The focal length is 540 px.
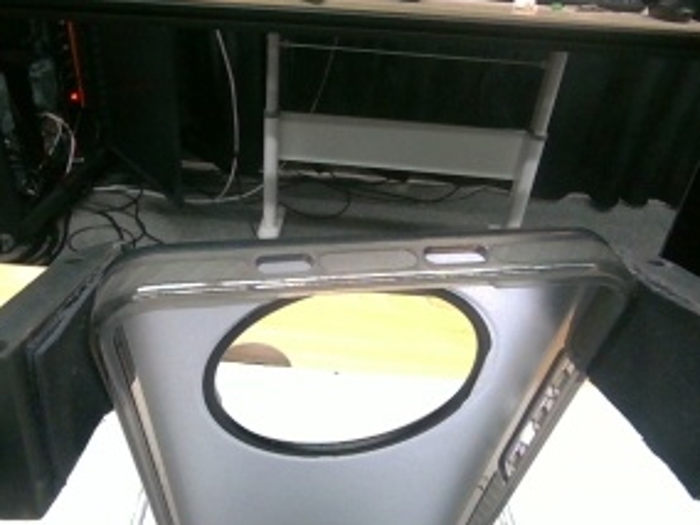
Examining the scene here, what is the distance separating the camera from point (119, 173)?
6.201 feet

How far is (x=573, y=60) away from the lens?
185.5 centimetres

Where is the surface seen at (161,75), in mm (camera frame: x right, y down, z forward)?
(-535, -532, 1476)

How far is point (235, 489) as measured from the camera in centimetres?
10.5

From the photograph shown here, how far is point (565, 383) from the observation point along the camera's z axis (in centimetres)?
9.5

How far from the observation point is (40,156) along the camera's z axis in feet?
5.365

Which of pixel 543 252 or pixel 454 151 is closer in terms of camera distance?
pixel 543 252

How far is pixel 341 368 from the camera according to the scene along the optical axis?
31.7cm

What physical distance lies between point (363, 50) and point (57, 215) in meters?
1.068

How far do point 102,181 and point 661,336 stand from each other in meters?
2.043

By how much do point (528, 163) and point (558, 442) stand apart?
1.420 meters

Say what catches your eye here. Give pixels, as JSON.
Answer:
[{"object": "phone case", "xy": [346, 390]}]

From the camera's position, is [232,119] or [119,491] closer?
[119,491]

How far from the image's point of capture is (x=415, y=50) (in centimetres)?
156.5

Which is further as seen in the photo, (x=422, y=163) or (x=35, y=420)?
(x=422, y=163)

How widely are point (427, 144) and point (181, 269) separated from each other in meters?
1.603

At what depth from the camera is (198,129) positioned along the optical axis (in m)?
1.781

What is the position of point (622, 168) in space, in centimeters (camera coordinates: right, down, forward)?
(100.5, -34.8, 205.2)
